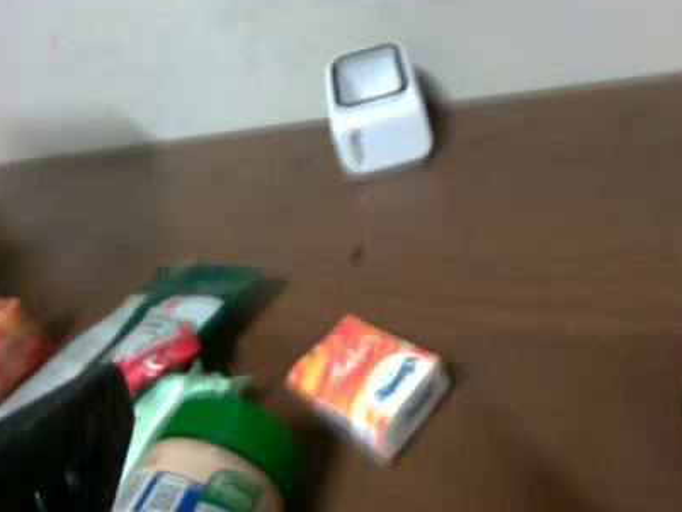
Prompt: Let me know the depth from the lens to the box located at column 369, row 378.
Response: Approx. 28.3cm.

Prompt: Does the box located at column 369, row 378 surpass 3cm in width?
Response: Yes.

